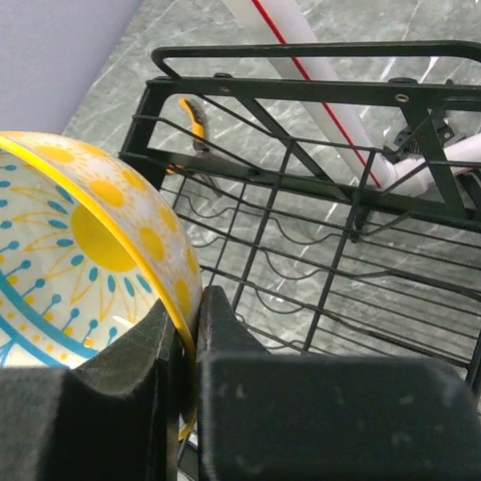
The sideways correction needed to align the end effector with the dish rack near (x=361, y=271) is 14.5cm right.
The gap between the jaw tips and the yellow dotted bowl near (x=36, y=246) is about 7.3cm.
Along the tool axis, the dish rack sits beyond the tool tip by 16.2cm.
